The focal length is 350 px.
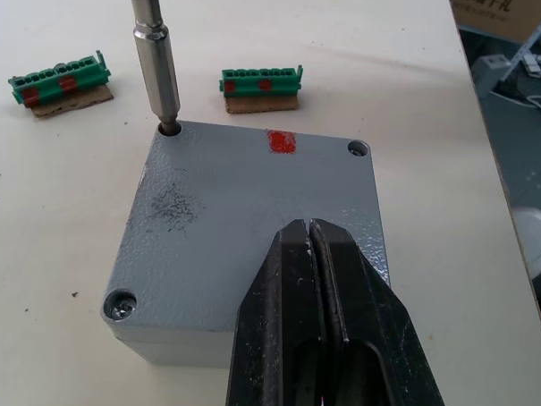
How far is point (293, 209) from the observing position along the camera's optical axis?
0.108 m

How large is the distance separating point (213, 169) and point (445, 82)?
0.705 ft

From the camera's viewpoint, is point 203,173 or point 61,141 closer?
point 203,173

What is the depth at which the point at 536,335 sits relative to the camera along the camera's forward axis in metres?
0.156

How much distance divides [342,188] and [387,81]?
162 mm

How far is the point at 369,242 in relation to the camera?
0.102 m

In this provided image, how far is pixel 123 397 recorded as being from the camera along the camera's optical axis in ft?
0.407

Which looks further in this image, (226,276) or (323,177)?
(323,177)

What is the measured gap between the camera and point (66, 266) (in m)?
0.147

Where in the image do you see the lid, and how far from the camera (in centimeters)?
(247, 231), 10.4 centimeters

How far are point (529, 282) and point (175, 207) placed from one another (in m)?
0.176

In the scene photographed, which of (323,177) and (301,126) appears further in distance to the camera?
(301,126)

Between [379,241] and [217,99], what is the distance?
146 millimetres

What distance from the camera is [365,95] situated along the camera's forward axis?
9.12 inches

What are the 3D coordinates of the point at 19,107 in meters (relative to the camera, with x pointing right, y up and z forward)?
(-0.138, 0.052, 0.194)

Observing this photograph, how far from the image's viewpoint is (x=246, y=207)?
108 mm

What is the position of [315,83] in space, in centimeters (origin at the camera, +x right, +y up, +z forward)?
(3.0, 7.9, 23.2)

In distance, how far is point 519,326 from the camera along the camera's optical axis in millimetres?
158
